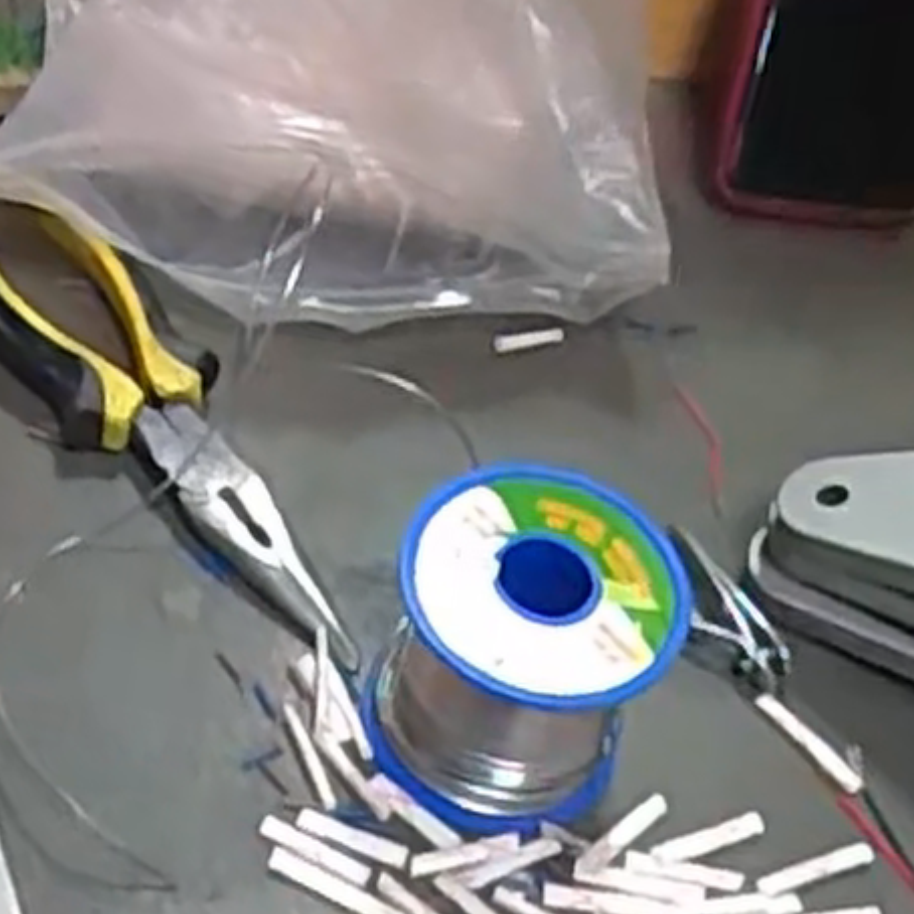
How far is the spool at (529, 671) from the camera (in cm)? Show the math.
Endpoints: (529, 464), (529, 830)
True size ≈ 8.8 cm
Size in pixels = 830 - 464 = 366 px
Focal length ≈ 1510 px
Distance from the camera = focal length * true size / size in pixels = 1510 * 8.8 / 366 = 36.3 cm
